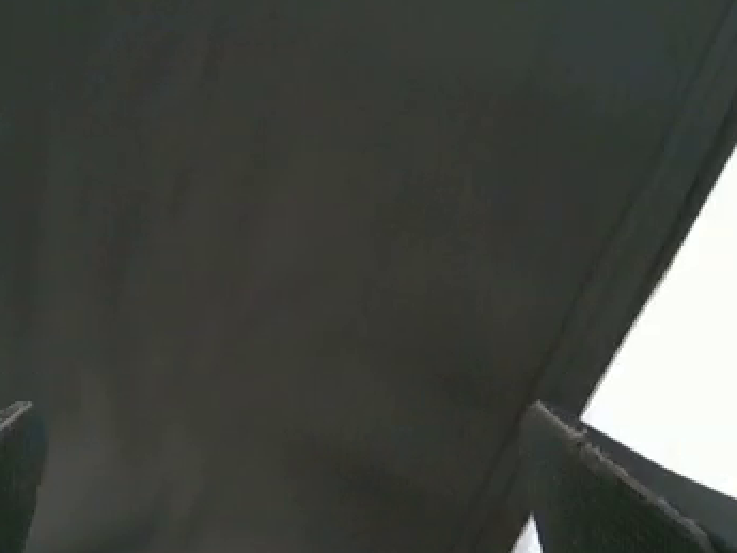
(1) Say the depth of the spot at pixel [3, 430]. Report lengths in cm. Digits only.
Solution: 12.4
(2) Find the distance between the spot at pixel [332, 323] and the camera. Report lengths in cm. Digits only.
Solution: 30.5
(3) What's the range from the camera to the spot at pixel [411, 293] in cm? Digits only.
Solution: 29.9
